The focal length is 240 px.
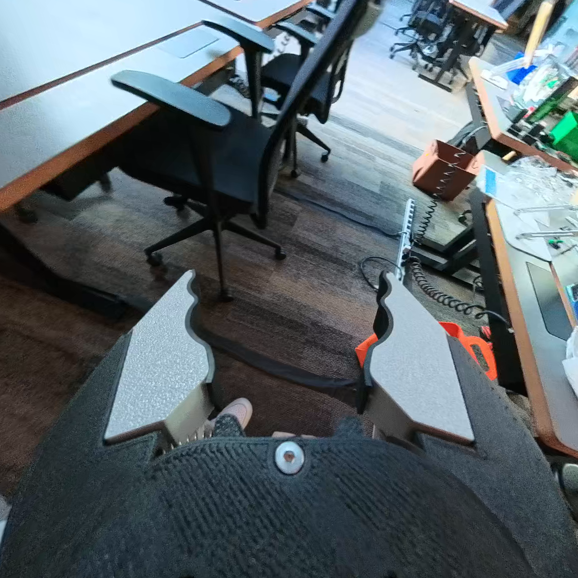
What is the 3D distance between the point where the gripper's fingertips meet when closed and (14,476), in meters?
1.174

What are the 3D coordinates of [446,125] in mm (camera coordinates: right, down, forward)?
(1913, -1975, 2939)

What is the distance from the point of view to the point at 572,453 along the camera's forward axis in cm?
47.9

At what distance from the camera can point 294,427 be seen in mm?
982

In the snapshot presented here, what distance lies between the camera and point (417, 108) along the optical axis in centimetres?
300.8

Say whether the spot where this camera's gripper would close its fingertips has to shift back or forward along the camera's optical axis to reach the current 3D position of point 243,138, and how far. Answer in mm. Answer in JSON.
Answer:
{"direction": "forward", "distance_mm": 764}

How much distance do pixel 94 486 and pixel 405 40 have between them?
22.500ft

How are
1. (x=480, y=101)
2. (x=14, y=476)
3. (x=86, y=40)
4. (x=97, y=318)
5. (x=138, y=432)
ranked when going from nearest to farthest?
(x=138, y=432) < (x=86, y=40) < (x=14, y=476) < (x=97, y=318) < (x=480, y=101)

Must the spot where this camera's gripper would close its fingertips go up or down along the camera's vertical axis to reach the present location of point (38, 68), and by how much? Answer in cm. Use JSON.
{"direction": "up", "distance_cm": 49.8}

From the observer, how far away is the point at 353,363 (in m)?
1.177

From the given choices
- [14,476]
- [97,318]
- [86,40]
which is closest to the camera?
[86,40]

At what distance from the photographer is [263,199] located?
742mm

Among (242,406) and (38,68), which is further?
(242,406)

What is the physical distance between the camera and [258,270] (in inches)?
51.50

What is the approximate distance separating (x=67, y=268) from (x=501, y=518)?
4.777 feet

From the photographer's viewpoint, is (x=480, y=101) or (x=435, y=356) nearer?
(x=435, y=356)

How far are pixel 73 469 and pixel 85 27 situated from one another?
3.790 feet

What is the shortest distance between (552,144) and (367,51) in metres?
3.816

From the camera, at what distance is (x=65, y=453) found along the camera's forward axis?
5.3 cm

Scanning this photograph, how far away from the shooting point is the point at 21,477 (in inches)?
29.14

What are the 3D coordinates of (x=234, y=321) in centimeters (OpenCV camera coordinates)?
(-25.8, 15.3, 113.9)

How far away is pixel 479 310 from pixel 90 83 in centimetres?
204.7

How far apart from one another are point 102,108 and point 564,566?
0.827 metres

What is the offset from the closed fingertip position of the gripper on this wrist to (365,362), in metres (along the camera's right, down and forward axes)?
(0.024, 0.037, -0.078)

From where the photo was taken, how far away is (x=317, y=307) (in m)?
1.286

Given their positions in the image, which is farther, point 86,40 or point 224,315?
point 224,315

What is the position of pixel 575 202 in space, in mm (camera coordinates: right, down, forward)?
(957, -290, 811)
